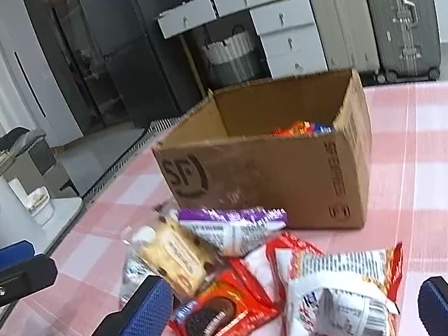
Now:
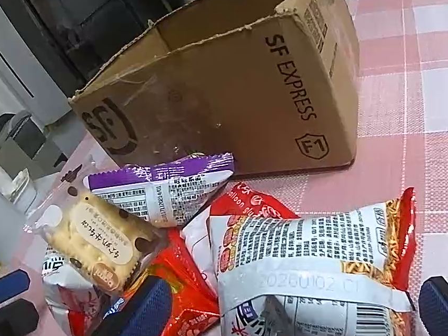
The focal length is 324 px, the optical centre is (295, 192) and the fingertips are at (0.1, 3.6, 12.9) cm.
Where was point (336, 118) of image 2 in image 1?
[358, 196]
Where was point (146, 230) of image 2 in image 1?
[211, 257]
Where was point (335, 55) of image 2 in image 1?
[359, 151]
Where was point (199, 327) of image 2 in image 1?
[255, 323]
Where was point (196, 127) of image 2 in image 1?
[259, 189]
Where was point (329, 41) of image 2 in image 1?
[357, 142]
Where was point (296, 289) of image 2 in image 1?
[339, 286]
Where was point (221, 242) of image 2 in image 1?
[289, 263]
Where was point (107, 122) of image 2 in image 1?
[185, 172]
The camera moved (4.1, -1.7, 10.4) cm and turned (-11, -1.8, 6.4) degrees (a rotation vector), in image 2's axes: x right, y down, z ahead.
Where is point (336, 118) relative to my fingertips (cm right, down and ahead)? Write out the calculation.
In image 1: (358, 196)
Lens distortion: small
Corrected for the turn = (358, 196) rotated by (11, 1.8, -6.4) degrees = (366, 125)
Disparity in x = 366 - 336 = 30 px
Pixels from centre = 366 - 295 = 71 px
Depth = (focal length × move right - pixels from centre × move ahead) / disparity = (324 × 4.1 - 71 × 10.4) / 30 = (1328.4 - 738.4) / 30 = 590 / 30 = 19.7 cm
Right of the camera = (x - centre x) × depth / focal length = (336 - 295) × 19.7 / 324 = 2.5 cm
Down from the camera = (y - centre y) × depth / focal length = (118 - 192) × 19.7 / 324 = -4.5 cm
From the fingertips = (right, down, depth) - fingertips = (2.5, -4.5, 19.7) - (0.1, 3.6, 12.9) = (2.4, -8.1, 6.8) cm
Between the fingers? no
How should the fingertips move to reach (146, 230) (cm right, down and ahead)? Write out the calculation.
In image 1: (211, 257)
Lens distortion: too large to triangulate
Depth ≈ 22.2 cm
Right of the camera ≈ -11.1 cm
Down from the camera ≈ 2.9 cm
From the fingertips = (right, down, depth) - fingertips = (-11.1, 2.9, 22.2) - (0.1, 3.6, 12.9) = (-11.2, -0.7, 9.3) cm
Between the fingers? no
